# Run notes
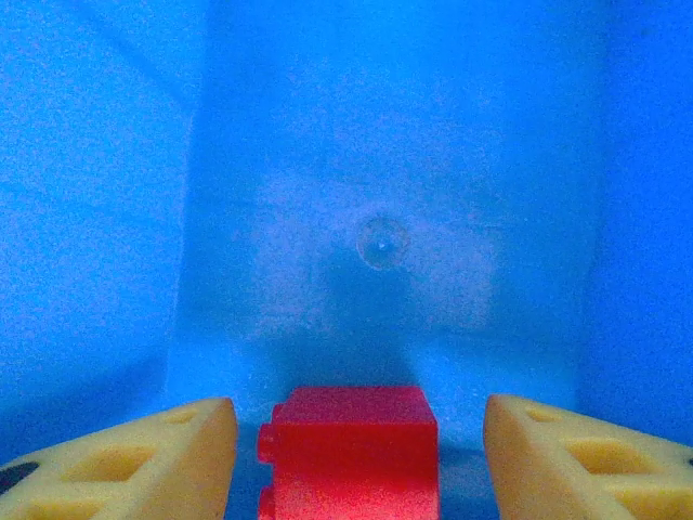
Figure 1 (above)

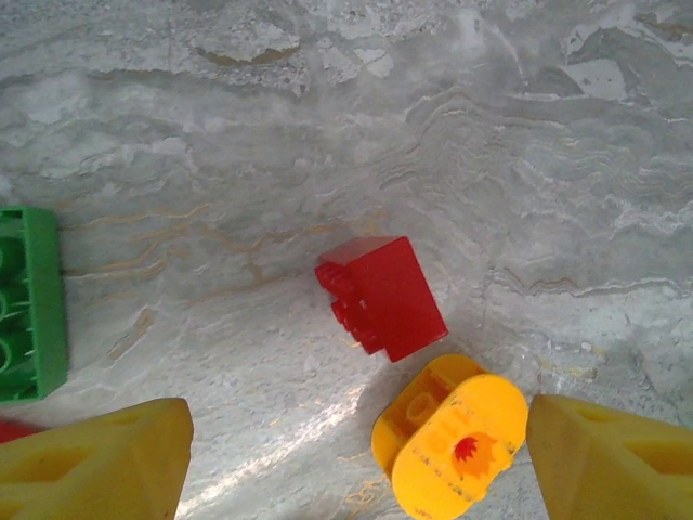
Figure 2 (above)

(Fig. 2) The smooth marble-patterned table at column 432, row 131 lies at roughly 18.6 cm from the camera.
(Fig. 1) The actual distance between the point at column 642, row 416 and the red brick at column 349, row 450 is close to 7.1 cm.
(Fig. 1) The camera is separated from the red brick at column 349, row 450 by 9.6 cm.
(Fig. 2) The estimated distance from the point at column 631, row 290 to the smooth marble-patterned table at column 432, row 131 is 12.9 cm.
